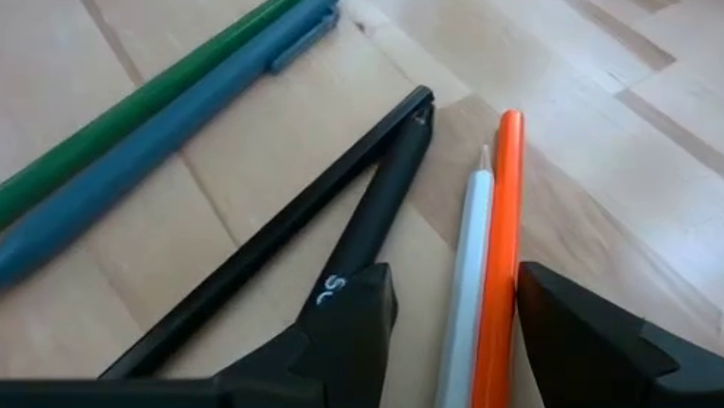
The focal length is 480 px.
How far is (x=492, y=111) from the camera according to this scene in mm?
125

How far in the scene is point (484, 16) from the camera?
0.15 meters

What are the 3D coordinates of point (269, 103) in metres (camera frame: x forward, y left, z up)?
(0.121, 0.023, 0.025)

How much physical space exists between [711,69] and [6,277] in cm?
19.3

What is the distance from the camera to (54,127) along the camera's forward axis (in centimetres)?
11.2

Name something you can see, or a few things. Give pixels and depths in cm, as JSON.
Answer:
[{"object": "orange pencil", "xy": [492, 285], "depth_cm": 9.0}]

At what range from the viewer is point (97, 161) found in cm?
10.7

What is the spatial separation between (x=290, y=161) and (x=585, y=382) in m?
0.08

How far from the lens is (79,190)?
100 millimetres

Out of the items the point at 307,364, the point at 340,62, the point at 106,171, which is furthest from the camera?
the point at 340,62

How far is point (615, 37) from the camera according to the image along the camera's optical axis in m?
0.15

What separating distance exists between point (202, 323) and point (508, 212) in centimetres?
6.5

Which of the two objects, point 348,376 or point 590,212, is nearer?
point 348,376

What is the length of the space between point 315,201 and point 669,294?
0.263 feet

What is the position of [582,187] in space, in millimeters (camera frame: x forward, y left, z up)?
(113, -55, 4)

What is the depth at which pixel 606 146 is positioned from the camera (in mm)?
121

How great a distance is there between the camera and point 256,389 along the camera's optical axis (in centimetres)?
4.0
